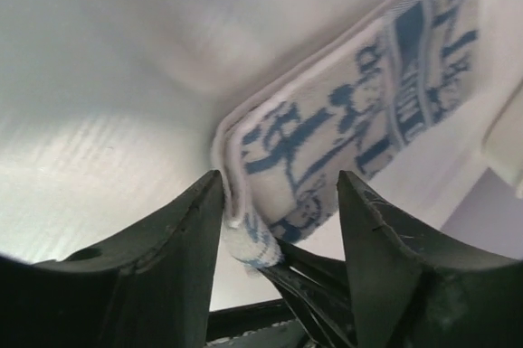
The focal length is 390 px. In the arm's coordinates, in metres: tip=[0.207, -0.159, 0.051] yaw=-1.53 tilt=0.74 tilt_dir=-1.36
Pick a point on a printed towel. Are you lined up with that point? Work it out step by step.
Printed towel: pixel (345, 110)
Going straight down, the gripper lands at: (214, 122)
Gap right in the image ≈ 0.073 m
Gap up in the image ≈ -0.025 m (measured parallel to the ground, though from here the point appears above the landing spot)
Image right, in the arm's axes = (cos(yaw), sin(yaw)) = (cos(-1.53), sin(-1.53)) = (0.041, -0.999)
Image up, in the arm's axes = (-sin(yaw), cos(yaw)) = (0.999, 0.041)
Move = gap right × image right + gap up × image up = 0.073 × (0.041, -0.999) + (-0.025) × (0.999, 0.041) = (-0.022, -0.074) m
Goal = tip + move = (0.207, -0.159) + (-0.022, -0.074) = (0.185, -0.233) m
Length of the move = √((-0.022)² + (-0.074)²) = 0.077 m
Lined up (within 0.02 m)? 0.077 ≥ 0.02, so no
